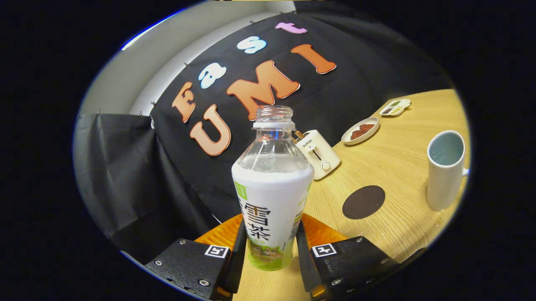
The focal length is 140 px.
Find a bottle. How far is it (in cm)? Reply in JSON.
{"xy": [271, 200], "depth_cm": 7.9}
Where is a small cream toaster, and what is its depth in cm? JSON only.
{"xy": [320, 154], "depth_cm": 40.3}
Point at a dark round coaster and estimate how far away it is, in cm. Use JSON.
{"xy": [364, 202], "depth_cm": 18.5}
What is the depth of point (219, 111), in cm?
74.8
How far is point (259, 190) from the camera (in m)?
0.08
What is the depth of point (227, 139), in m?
0.77
